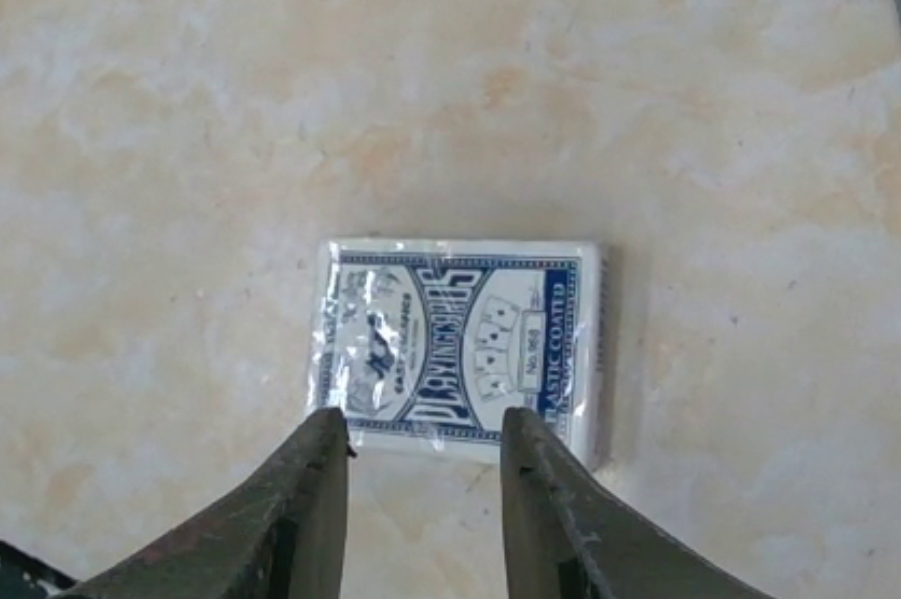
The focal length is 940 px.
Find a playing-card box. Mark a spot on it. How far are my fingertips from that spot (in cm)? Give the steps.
Where the fingertips would meet: pixel (424, 424), depth ≈ 14.9 cm
Playing-card box: pixel (464, 341), depth ≈ 27.4 cm
Forward = object depth - fingertip depth = 27.4 - 14.9 = 12.5 cm
Right of the fingertips ≈ 0.8 cm
Down from the fingertips ≈ -0.7 cm
Distance = √(forward² + right² + down²) = √(12.5² + 0.8² + (-0.7)²) = 12.5 cm
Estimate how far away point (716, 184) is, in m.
0.274
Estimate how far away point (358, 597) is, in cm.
29.7
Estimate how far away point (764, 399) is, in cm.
26.3
